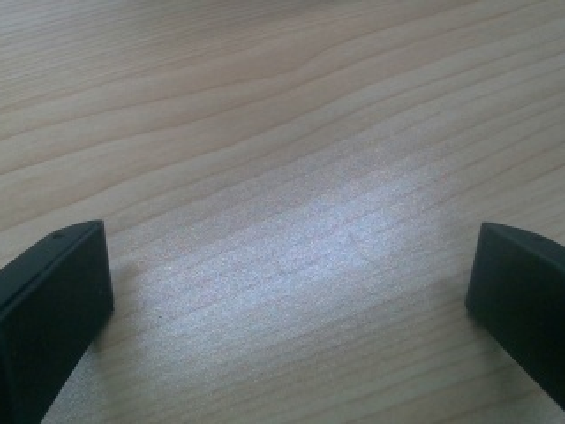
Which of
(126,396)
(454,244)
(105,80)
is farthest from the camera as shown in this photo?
(105,80)

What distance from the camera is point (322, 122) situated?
0.127 metres

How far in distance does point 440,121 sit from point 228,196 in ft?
0.245

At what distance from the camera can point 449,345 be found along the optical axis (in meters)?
0.097

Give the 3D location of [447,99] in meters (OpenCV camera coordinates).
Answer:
(0.056, -0.038, 0.134)

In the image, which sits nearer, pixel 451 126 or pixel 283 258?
pixel 283 258

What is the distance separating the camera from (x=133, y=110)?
0.408ft

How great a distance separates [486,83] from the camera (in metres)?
0.139

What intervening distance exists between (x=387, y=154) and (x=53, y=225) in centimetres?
10.2

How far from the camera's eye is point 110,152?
11.6 centimetres

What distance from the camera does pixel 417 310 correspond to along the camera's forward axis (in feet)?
0.331

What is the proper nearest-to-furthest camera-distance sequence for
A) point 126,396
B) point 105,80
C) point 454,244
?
point 126,396, point 454,244, point 105,80

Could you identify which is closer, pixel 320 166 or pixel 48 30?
pixel 320 166

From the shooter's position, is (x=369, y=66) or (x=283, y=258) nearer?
(x=283, y=258)

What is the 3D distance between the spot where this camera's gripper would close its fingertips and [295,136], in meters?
0.033

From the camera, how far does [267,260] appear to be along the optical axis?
0.341ft

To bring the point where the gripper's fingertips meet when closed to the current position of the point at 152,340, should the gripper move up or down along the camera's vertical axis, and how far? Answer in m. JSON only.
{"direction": "down", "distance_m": 0.024}

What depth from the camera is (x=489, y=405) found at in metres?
0.092

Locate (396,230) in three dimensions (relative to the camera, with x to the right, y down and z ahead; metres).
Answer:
(0.032, 0.005, 0.111)

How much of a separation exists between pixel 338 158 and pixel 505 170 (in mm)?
52

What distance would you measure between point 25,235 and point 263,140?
0.075 m

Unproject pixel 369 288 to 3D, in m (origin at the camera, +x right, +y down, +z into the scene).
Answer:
(0.023, 0.020, 0.102)

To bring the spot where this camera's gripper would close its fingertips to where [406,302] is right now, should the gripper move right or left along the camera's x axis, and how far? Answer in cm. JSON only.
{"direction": "right", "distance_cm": 3.1}

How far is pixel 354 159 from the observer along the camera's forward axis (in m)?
0.121

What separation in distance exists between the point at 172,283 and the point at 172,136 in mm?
48

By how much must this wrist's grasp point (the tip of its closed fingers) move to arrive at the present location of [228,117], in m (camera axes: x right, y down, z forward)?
(-0.019, -0.039, 0.011)

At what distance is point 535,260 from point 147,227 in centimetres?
9.1
